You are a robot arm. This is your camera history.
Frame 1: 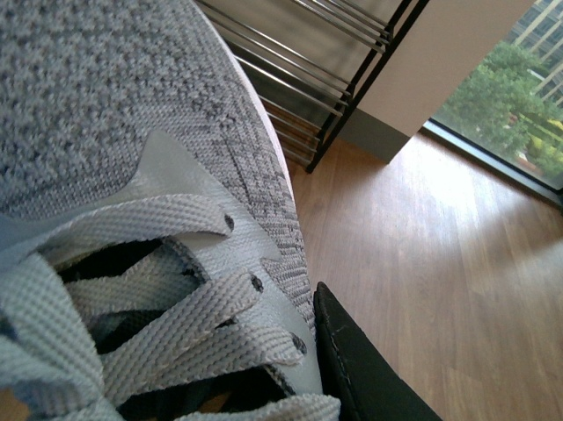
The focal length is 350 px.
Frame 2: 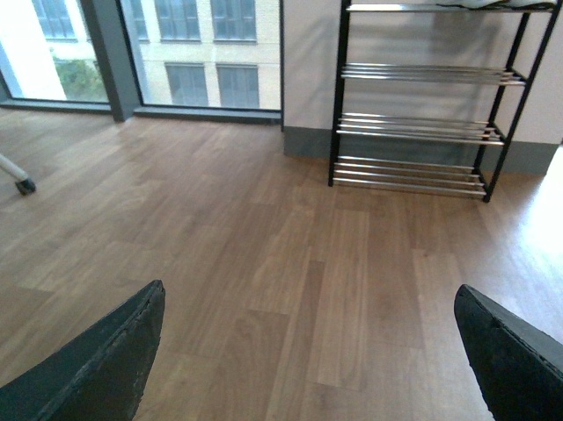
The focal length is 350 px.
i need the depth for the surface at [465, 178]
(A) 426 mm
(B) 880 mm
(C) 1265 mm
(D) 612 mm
(C)
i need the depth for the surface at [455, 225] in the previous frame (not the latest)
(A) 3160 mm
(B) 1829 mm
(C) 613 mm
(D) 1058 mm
(D)
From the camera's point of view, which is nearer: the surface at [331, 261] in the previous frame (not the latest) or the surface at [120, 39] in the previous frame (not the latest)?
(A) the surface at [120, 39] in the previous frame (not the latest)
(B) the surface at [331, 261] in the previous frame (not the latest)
(A)
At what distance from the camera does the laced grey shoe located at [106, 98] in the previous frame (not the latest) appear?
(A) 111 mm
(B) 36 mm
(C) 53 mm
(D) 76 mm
(D)
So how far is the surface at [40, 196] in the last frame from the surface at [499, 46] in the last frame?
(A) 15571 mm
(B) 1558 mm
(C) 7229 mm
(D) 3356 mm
(B)
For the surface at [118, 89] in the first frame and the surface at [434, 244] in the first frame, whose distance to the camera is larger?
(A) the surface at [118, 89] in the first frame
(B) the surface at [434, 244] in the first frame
(B)
